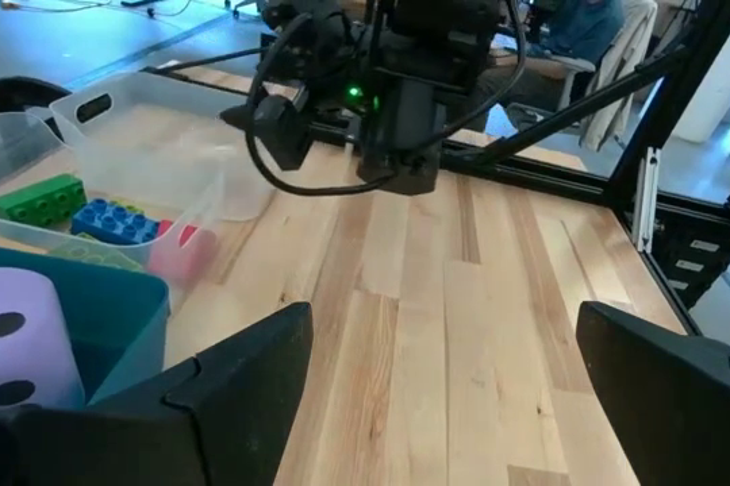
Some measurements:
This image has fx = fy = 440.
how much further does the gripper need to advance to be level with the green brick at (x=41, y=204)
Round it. 26 centimetres.
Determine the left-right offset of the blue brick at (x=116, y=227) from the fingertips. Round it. Left 26 centimetres.
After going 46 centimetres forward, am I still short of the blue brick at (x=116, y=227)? No.
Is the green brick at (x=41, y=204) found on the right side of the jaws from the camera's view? No.
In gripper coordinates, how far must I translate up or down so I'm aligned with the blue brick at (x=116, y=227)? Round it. Down 5 centimetres.
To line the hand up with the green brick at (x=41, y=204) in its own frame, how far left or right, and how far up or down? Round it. Left 33 centimetres, down 4 centimetres.
